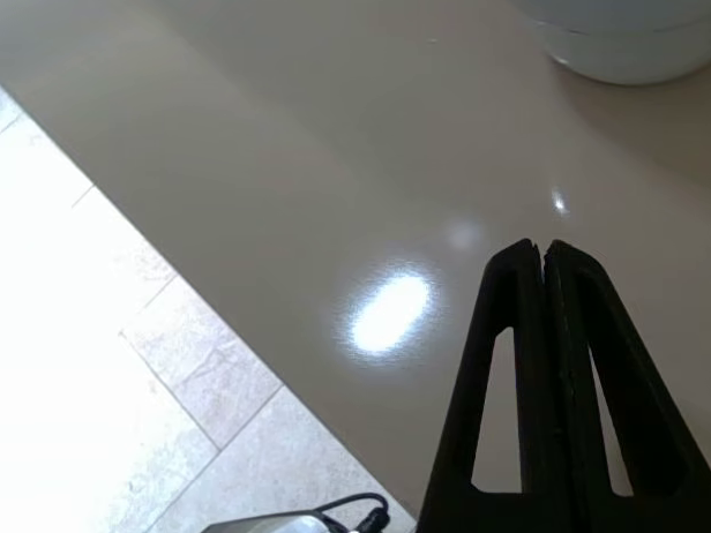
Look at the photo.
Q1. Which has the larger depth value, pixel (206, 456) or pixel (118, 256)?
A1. pixel (118, 256)

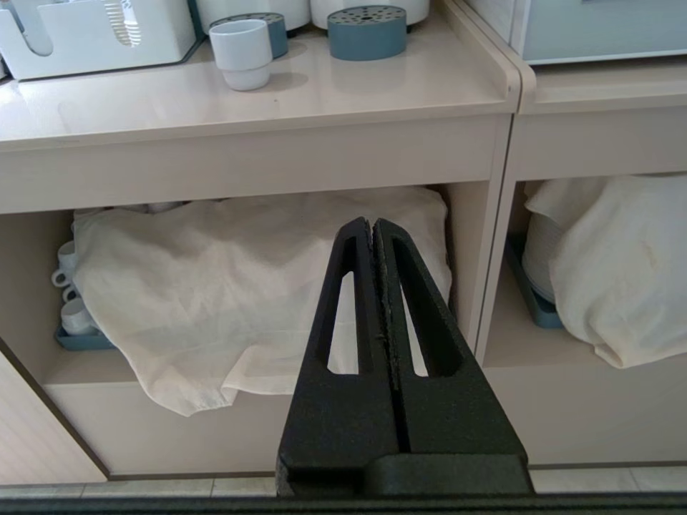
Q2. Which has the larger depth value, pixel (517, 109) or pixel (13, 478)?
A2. pixel (13, 478)

